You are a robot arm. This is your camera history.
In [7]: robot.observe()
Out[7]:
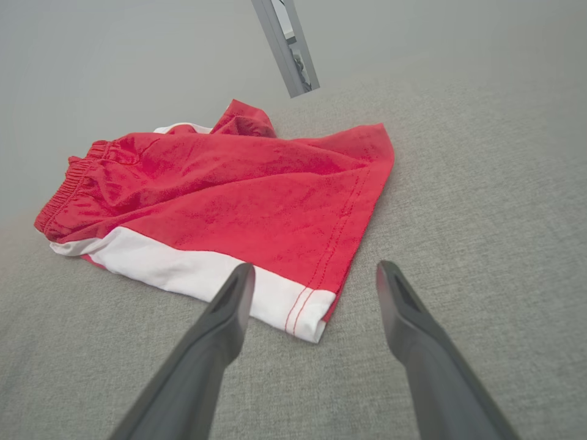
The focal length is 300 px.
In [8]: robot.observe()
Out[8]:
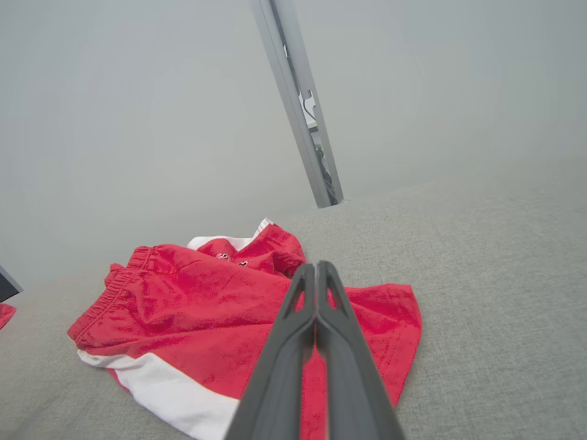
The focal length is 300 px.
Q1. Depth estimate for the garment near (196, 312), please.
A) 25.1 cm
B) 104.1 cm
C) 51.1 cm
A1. A) 25.1 cm

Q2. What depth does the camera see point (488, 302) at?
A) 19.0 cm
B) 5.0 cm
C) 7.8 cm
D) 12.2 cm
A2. A) 19.0 cm

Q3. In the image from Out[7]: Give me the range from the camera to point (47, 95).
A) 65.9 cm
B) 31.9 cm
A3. A) 65.9 cm

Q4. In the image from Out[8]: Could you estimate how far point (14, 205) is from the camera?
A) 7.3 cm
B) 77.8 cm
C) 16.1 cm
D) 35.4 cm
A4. B) 77.8 cm

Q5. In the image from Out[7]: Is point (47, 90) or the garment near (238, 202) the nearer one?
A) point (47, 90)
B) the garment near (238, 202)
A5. B) the garment near (238, 202)

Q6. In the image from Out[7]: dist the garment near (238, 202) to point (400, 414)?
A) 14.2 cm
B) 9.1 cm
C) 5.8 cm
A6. A) 14.2 cm

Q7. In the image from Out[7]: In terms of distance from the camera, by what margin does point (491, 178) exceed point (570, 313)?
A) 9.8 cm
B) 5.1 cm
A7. B) 5.1 cm

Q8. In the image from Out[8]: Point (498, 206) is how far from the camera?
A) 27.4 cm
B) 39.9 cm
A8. A) 27.4 cm

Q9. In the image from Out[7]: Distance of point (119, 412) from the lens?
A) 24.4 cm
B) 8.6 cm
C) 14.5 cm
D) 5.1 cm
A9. C) 14.5 cm

